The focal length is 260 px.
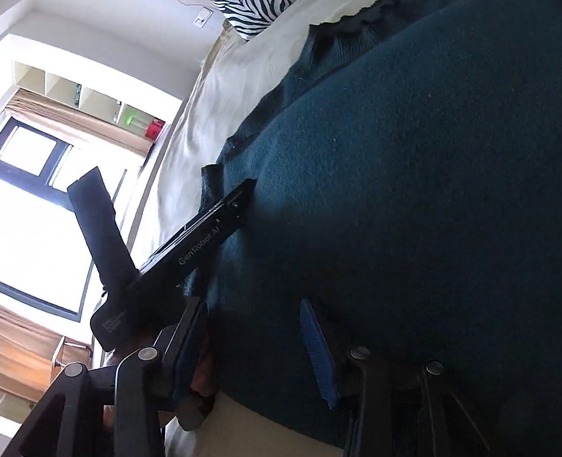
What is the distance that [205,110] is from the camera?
1.884ft

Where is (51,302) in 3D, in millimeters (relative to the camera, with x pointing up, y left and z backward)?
(-688, 2128, -1670)

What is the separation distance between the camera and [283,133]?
7.85 inches

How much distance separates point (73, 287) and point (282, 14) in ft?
8.569

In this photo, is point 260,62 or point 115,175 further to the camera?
point 115,175

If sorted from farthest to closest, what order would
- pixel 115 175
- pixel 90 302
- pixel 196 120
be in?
pixel 115 175
pixel 90 302
pixel 196 120

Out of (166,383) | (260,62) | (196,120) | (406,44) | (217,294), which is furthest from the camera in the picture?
(196,120)

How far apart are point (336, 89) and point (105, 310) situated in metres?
0.221

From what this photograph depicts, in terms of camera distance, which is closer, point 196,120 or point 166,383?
point 166,383

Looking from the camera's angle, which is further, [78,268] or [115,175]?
[115,175]

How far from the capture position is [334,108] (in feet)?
0.542

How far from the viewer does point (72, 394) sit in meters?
0.044

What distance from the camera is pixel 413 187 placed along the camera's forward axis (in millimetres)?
108

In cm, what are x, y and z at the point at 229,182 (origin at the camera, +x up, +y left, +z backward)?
(4.7, 5.2, -26.1)

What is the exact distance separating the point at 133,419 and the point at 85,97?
114.98 inches

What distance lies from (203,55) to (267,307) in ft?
7.486

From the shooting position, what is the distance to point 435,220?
0.096 m

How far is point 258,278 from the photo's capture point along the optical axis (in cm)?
17.4

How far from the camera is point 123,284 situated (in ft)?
0.479

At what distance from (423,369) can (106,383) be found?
0.332 ft

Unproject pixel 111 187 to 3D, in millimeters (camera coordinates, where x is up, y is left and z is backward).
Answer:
(442, 1733, -2268)

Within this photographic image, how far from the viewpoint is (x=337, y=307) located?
12.1 cm

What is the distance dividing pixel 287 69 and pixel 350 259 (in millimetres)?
272
